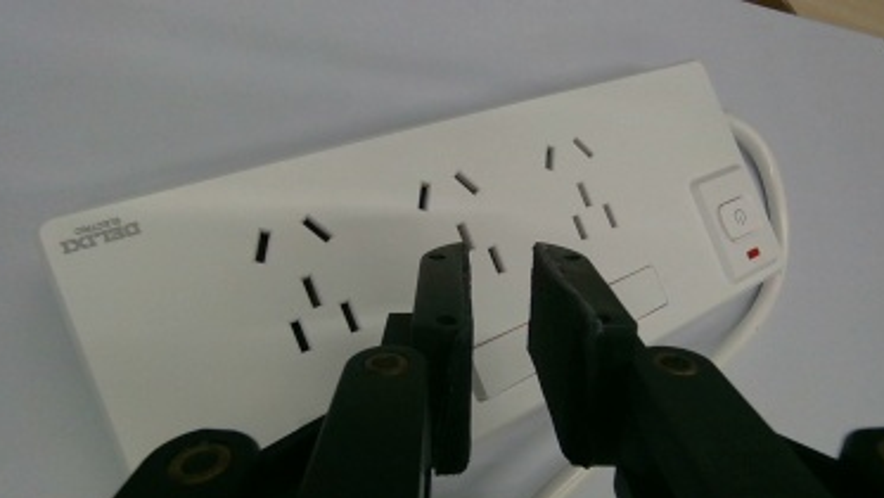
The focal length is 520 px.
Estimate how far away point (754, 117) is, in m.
0.232
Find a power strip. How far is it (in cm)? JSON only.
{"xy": [235, 278], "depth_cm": 11.9}
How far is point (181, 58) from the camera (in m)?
0.147
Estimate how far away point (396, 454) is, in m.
0.058
